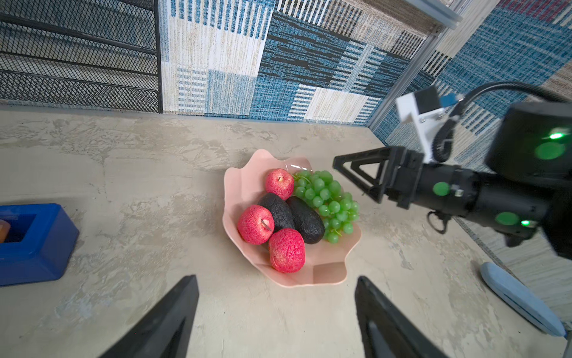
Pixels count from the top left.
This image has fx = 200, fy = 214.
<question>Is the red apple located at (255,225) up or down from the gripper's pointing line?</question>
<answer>Go down.</answer>
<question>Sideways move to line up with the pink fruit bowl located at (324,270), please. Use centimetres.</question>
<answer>7.8 cm right, more or less.</answer>
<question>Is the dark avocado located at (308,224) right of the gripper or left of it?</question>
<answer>The dark avocado located at (308,224)? right.</answer>
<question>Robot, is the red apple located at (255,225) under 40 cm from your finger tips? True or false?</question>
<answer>true</answer>
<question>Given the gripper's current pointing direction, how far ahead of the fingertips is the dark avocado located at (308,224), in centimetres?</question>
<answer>Roughly 20.7 cm.</answer>
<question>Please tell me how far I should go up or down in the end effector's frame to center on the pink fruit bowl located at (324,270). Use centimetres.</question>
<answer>You'd move 17.4 cm down.</answer>
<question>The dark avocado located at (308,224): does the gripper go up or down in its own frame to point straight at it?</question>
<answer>Move down.</answer>
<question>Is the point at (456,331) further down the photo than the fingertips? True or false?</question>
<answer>True.</answer>
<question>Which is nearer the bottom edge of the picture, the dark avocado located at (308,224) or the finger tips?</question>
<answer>The finger tips are closer to the bottom edge than the dark avocado located at (308,224).</answer>
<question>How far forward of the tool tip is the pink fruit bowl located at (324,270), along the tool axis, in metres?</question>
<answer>0.149 m.</answer>
